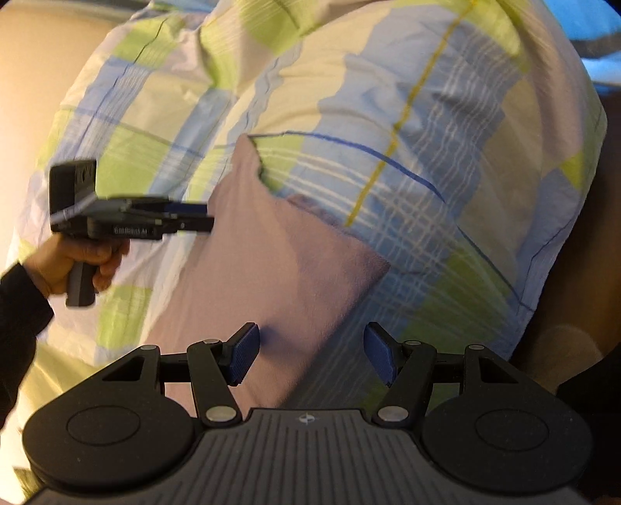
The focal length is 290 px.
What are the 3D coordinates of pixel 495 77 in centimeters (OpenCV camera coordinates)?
(14.3, -14.3, 15.3)

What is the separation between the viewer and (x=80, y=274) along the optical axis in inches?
9.69

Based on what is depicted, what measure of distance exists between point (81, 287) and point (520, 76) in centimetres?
47.7

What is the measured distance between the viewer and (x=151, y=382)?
65 millimetres

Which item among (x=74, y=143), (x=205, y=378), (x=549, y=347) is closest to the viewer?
(x=205, y=378)

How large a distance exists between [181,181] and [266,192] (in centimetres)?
47.5

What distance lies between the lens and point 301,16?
288mm

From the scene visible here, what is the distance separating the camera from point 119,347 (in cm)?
58.6

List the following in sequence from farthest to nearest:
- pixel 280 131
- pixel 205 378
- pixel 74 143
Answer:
pixel 74 143 → pixel 280 131 → pixel 205 378

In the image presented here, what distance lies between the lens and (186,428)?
5.0 cm

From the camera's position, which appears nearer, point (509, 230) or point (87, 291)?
point (509, 230)

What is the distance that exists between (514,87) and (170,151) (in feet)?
2.078

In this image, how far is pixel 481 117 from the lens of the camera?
16.0 centimetres

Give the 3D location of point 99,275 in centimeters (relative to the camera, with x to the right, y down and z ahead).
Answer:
(-23.8, 1.2, 26.6)

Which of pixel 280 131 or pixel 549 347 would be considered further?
pixel 549 347

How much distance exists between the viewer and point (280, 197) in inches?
7.57

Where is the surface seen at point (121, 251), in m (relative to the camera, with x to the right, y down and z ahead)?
(-0.214, -0.015, 0.280)

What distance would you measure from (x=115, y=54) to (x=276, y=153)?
0.646 m

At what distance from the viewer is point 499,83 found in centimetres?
15.5

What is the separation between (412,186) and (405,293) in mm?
64

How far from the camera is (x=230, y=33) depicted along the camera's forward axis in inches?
15.08

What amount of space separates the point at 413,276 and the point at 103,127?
68.5 centimetres

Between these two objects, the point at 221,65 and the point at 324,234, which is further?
the point at 221,65
